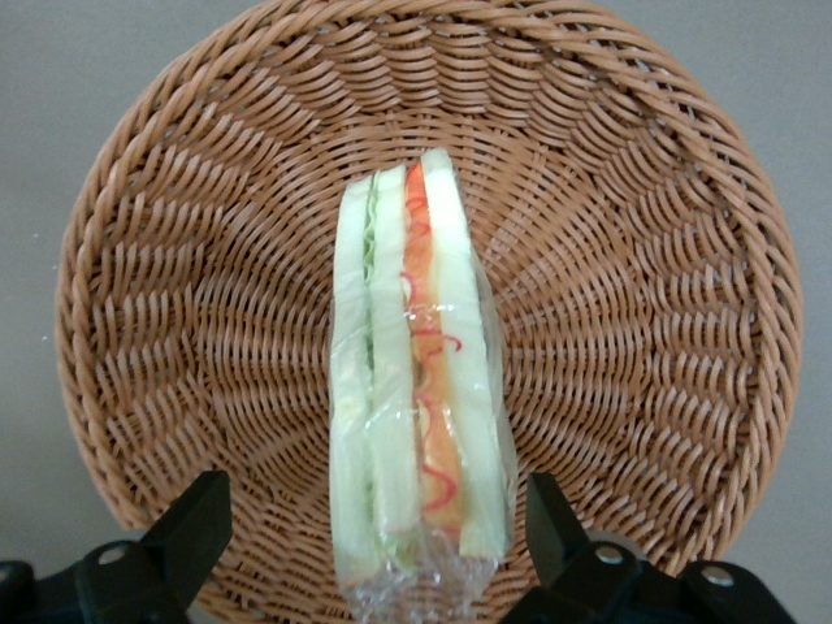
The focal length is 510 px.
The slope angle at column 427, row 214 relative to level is 42°.
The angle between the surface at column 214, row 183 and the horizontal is 60°.
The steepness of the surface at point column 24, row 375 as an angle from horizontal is 0°.
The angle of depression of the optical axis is 78°.
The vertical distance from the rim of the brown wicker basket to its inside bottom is 5cm.
